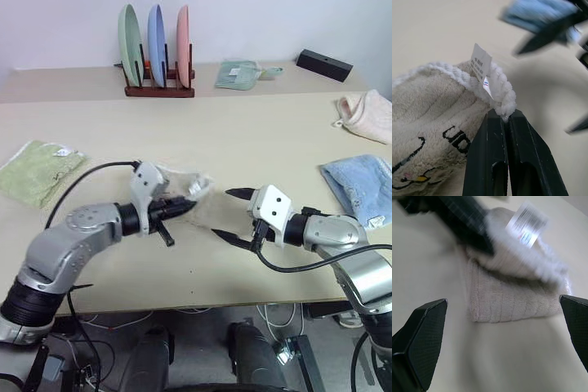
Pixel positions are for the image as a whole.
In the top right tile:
**please estimate depth for pixel x=433, y=117
Tell me briefly.**
Roughly 11.7 cm from the viewpoint.

**I need to know if pixel x=518, y=51 is closer than 28 cm to the camera.**
yes

**Estimate the real-world distance between pixel x=473, y=114 and the small care tag at x=480, y=63. Tell me briefly.**
About 3.5 cm, straight-line.

**Which is closer: the small care tag at x=480, y=63, pixel x=537, y=138? Tell me briefly.**
Pixel x=537, y=138 is in front.

